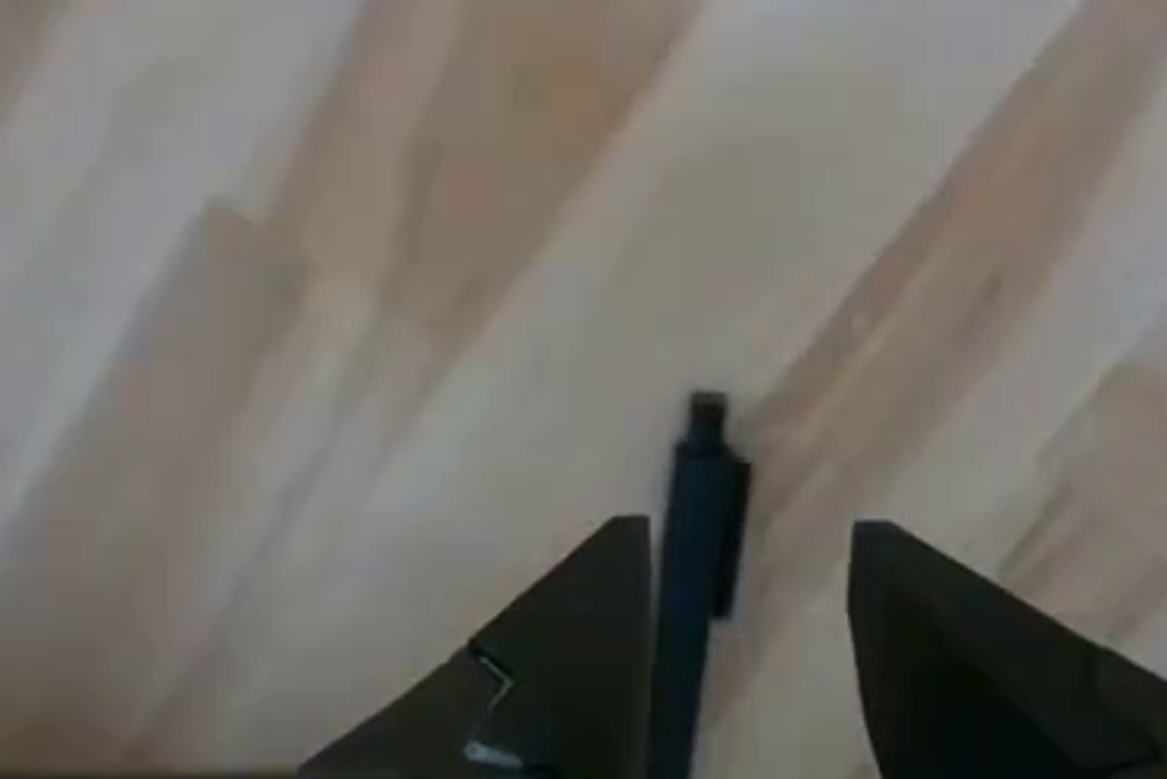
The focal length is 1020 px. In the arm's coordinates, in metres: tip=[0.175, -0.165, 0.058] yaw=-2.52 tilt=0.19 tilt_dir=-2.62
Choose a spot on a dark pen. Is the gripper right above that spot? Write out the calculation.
Dark pen: at (689, 592)
Where the gripper would land: (701, 465)
Gap right in the image ≈ -0.001 m
Gap up in the image ≈ -0.019 m
Image right, in the arm's axes = (cos(yaw), sin(yaw)) = (cos(-2.52), sin(-2.52)) = (-0.813, -0.582)
Image up, in the arm's axes = (-sin(yaw), cos(yaw)) = (0.582, -0.813)
Move = gap right · image right + gap up · image up = -0.001 · (-0.813, -0.582) + (-0.019) · (0.582, -0.813) = (-0.010, 0.016) m
Target = tip + move = (0.175, -0.165) + (-0.010, 0.016) = (0.165, -0.149) m
Length of the move = √((-0.010)² + 0.016²) = 0.019 m
Lined up (within 0.02 m)? 0.019 < 0.02, so yes
